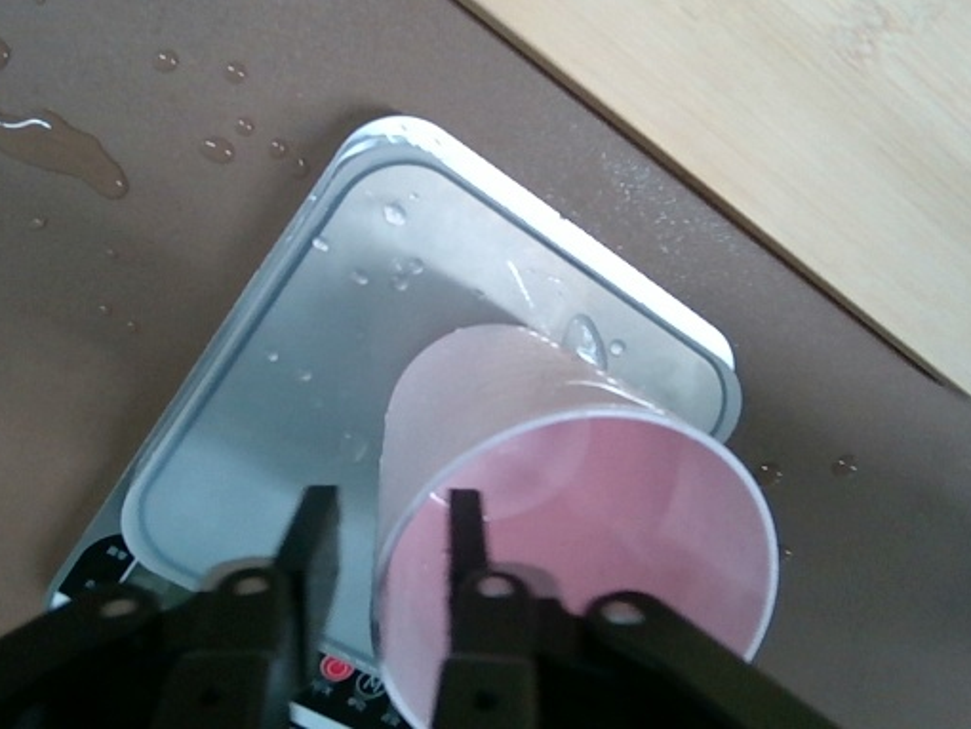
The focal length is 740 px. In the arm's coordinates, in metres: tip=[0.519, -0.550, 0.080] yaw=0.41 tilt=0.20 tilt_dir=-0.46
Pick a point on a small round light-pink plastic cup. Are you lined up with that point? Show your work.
Small round light-pink plastic cup: at (585, 549)
Going straight down, the gripper lands at: (391, 559)
Gap right in the picture ≈ 0.051 m
Gap up in the picture ≈ -0.015 m
Picture right, in the arm's axes = (cos(yaw), sin(yaw)) = (cos(0.41), sin(0.41)) = (0.917, 0.399)
Picture up, in the arm's axes = (-sin(yaw), cos(yaw)) = (-0.399, 0.917)
Move = gap right * picture right + gap up * picture up = 0.051 * (0.917, 0.399) + (-0.015) * (-0.399, 0.917) = (0.053, 0.007) m
New position = tip + move = (0.519, -0.550) + (0.053, 0.007) = (0.572, -0.543) m
Distance to move = sqrt(0.053^2 + 0.007^2) = 0.053 m
Lined up (within 0.02 m)? 0.053 >= 0.02, so no
